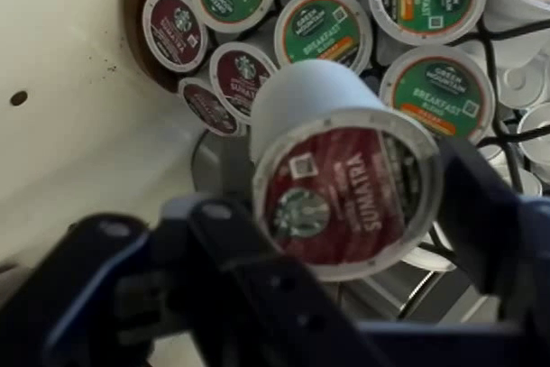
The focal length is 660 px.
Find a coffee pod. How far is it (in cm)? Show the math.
Position in the image: (349, 180)
Edges: (254, 111), (418, 241)
Apparent size = √((418 − 254)² + (241 − 111)²) = 209 px
Physical size ≈ 5.4 cm
Distance = focal length × physical size ÷ apparent size = 660 × 5.4 ÷ 209 = 17.1 cm
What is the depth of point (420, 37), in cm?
29.1
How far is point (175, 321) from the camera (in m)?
0.120
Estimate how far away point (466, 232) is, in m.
0.146
